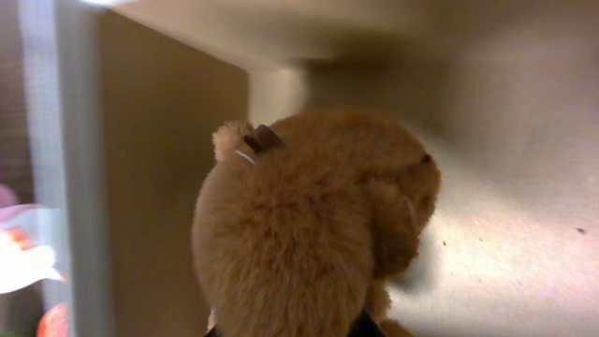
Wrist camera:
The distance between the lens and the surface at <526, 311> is 130 millimetres.
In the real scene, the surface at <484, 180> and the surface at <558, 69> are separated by 50 millimetres, point to point.
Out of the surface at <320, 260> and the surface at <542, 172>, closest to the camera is the surface at <320, 260>.
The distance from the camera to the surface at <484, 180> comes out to 130 millimetres.
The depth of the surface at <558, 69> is 118 millimetres.
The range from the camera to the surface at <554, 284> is 126 millimetres.
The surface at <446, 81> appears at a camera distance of 131 millimetres.
